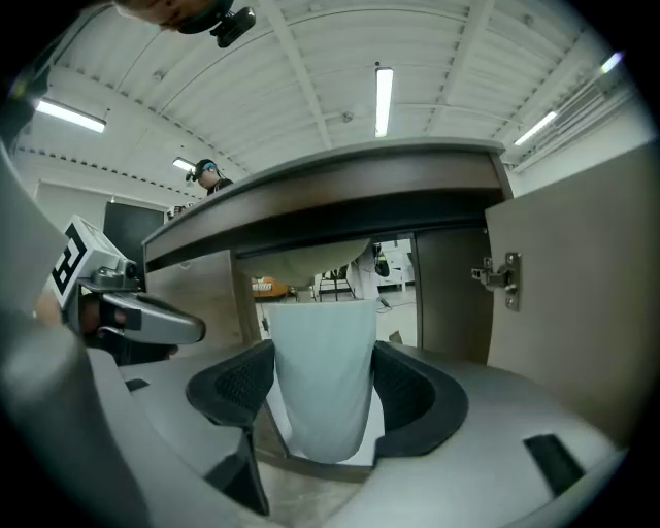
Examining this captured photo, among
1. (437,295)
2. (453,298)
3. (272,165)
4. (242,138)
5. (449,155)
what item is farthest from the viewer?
(272,165)

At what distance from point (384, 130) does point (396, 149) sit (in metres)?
2.714

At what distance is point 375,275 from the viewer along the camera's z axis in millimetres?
2052

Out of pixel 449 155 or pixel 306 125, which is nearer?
pixel 449 155

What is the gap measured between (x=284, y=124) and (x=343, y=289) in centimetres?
330.2

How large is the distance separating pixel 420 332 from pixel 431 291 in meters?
0.193

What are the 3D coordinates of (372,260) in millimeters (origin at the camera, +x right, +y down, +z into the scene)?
(604, -83, 2027)

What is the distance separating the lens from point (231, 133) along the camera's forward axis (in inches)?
71.57

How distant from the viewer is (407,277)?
3003mm

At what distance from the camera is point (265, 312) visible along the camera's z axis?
228.7cm

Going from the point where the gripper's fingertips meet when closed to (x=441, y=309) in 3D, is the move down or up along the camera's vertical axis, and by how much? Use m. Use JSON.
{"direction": "down", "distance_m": 0.071}

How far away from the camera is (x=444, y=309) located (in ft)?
1.201

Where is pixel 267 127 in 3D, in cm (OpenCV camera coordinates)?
(-95.1, -222.3, 190.8)

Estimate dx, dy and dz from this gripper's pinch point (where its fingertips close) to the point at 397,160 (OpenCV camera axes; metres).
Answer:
(0.081, -0.165, 0.032)

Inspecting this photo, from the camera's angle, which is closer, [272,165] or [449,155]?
[449,155]

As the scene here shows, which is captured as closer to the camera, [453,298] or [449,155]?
[449,155]

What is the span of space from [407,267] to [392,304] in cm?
134.8

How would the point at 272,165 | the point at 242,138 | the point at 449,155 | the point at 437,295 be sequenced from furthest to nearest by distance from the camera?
1. the point at 272,165
2. the point at 242,138
3. the point at 437,295
4. the point at 449,155

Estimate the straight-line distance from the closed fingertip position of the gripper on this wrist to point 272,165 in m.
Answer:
3.804

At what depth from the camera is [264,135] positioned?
6.799 ft

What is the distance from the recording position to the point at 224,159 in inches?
90.63

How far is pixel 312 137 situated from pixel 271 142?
74.5 cm

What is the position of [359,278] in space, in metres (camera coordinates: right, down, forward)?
(0.445, 0.171, 2.134)

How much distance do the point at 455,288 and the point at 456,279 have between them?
0.071 feet

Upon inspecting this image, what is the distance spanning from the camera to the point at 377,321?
5.030ft

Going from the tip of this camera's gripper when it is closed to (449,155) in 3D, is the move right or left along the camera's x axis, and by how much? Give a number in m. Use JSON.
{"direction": "right", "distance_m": 0.140}

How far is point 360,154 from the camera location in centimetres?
14.4
